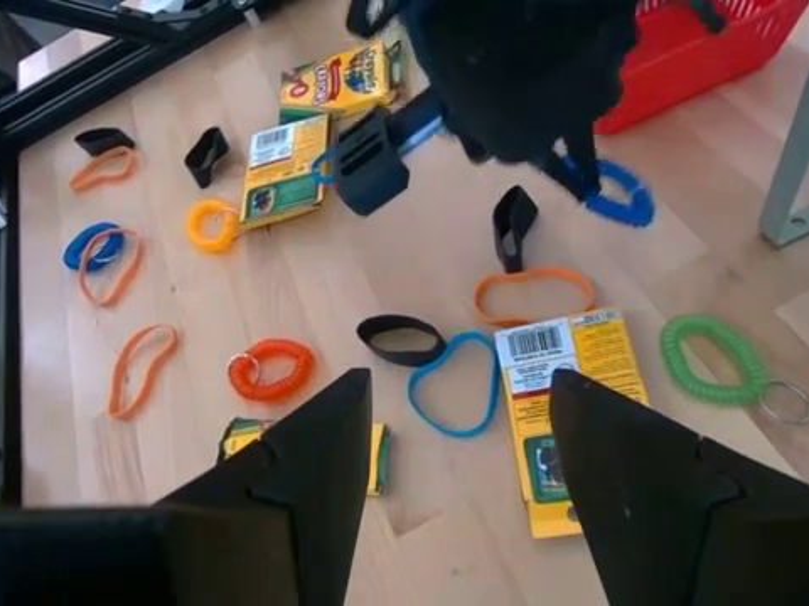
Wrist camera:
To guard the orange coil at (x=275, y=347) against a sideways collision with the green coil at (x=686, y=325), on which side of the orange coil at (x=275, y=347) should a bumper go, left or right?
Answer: right
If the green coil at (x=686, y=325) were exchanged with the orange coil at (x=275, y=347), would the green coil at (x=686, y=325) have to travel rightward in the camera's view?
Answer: no
